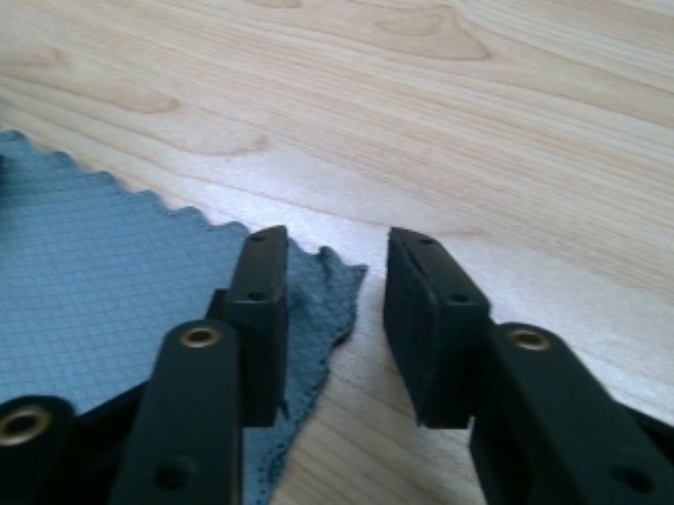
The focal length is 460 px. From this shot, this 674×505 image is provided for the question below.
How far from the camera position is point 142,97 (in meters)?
0.14

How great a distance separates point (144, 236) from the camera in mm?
118

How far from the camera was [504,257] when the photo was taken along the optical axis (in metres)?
0.12

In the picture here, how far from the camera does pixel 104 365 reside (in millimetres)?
105

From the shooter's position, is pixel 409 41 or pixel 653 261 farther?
pixel 409 41

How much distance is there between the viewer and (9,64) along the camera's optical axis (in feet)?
0.49

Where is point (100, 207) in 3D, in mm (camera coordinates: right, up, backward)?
(-63, 12, -116)

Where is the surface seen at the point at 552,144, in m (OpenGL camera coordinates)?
(0.061, 0.031, -0.134)

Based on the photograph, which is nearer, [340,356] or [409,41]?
[340,356]

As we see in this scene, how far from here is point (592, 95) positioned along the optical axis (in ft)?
0.47

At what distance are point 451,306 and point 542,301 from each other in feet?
0.18

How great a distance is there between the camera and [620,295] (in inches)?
4.53

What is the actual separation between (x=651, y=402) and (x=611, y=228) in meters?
0.04

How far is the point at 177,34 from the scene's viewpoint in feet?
0.51

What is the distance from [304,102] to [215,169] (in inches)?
1.38

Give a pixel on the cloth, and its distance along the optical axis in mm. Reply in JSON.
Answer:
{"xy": [45, 274], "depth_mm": 115}

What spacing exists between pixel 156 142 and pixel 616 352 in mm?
133

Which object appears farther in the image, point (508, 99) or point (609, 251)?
point (508, 99)
